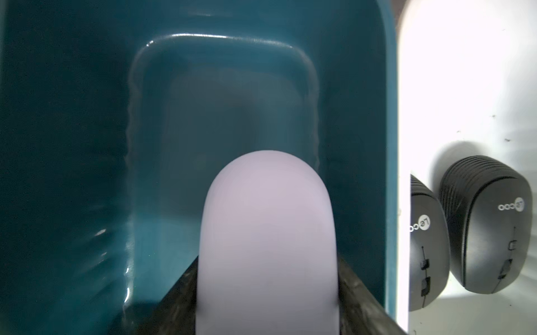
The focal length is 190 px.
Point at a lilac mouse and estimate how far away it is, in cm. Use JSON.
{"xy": [267, 232], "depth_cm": 6.7}
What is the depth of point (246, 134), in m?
0.140
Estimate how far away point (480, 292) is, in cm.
14.2
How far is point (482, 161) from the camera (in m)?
0.139
